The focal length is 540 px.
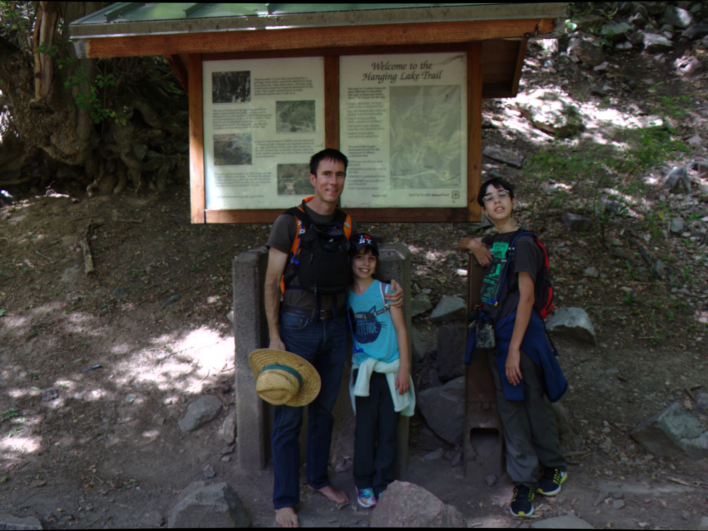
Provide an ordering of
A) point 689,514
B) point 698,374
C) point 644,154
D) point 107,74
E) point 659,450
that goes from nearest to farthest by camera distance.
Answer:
point 689,514
point 659,450
point 698,374
point 644,154
point 107,74

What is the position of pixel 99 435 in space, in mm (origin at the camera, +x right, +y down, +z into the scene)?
(-2228, 1482, 4694)

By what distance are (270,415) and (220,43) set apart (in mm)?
2757

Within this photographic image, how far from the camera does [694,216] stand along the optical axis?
7.29 meters

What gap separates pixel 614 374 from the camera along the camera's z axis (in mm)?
5058

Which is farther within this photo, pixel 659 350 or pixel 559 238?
pixel 559 238

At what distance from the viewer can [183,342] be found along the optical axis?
18.8 ft

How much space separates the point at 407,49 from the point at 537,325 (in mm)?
2215

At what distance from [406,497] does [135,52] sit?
139 inches

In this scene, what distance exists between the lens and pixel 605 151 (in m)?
6.94

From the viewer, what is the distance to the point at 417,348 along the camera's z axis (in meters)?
5.05

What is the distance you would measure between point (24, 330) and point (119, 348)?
1211 millimetres

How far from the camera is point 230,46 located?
3.78 m

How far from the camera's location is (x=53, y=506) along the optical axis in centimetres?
382

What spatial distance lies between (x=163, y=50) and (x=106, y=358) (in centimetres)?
326

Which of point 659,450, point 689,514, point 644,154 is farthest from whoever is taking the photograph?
point 644,154

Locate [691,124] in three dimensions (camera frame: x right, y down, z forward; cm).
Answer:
(566, -237, 908)

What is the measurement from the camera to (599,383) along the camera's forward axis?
4947mm

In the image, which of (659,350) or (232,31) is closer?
(232,31)

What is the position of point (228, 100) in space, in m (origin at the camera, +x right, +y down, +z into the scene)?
(-0.97, -1.28, 4.17)

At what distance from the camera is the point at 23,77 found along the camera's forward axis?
6575 mm

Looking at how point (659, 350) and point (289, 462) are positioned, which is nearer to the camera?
point (289, 462)

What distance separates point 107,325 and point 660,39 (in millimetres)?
11322
